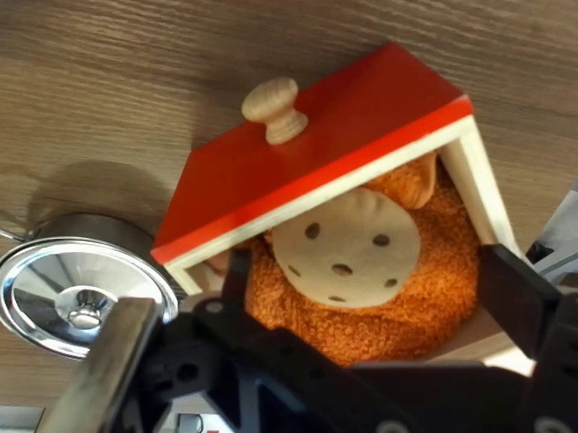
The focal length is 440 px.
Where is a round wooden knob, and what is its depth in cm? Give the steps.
Location: (267, 104)
Endpoints: (261, 83), (289, 139)
Apparent size = sqrt((289 - 261)^2 + (139 - 83)^2) = 63 px
True size: about 2.4 cm
Distance from the camera = focal length * true size / apparent size = 440 * 2.4 / 63 = 16.8 cm
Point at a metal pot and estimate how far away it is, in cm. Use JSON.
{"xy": [80, 265], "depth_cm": 23.1}
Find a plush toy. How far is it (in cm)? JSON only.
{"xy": [363, 272], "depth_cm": 16.1}
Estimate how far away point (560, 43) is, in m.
0.207
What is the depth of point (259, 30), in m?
0.196
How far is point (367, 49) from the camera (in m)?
0.204
